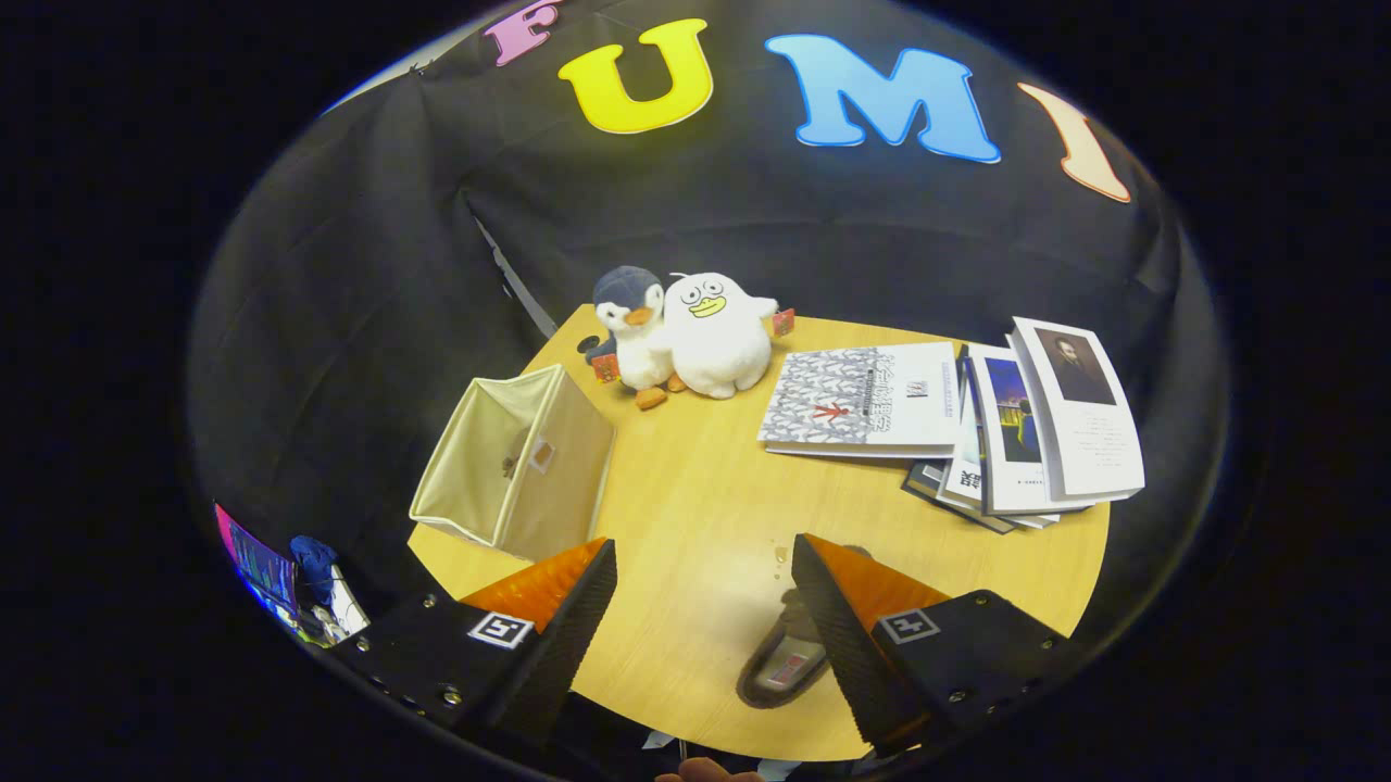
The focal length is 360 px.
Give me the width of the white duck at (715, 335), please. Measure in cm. 15.6 centimeters.
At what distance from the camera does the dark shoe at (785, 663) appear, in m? 0.266 meters.
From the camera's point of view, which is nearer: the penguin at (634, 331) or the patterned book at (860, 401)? The patterned book.
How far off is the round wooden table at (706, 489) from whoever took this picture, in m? 0.459 meters.
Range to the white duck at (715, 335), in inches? 18.4 inches.
